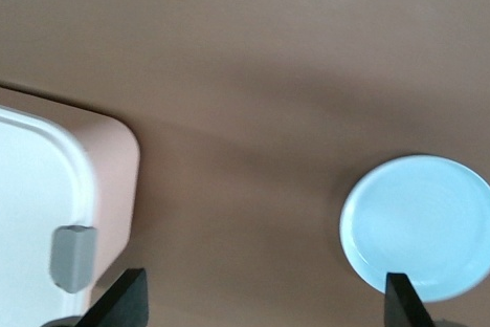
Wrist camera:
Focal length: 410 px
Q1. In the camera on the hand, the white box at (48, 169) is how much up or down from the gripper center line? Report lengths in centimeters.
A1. up: 0.8

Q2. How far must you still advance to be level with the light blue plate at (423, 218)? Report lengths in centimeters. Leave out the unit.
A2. 30.8

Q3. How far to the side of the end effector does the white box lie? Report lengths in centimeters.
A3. left: 20.2

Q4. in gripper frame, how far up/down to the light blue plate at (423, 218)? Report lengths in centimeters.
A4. down: 7.7

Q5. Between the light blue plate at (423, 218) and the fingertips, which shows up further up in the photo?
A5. the light blue plate at (423, 218)

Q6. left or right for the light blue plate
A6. right

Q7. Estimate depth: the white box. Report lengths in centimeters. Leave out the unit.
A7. 34.7

